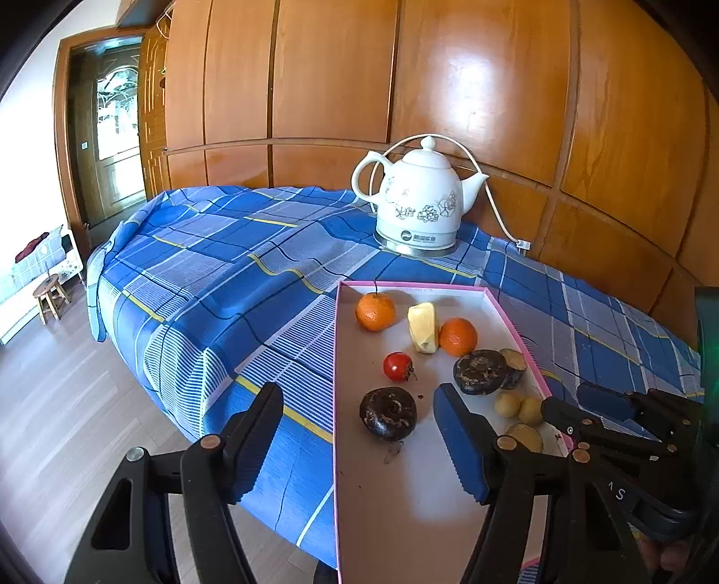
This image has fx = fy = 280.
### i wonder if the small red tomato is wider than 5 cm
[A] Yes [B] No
B

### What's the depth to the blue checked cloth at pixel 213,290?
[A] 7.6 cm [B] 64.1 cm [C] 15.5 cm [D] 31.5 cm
D

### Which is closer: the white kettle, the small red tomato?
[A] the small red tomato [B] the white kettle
A

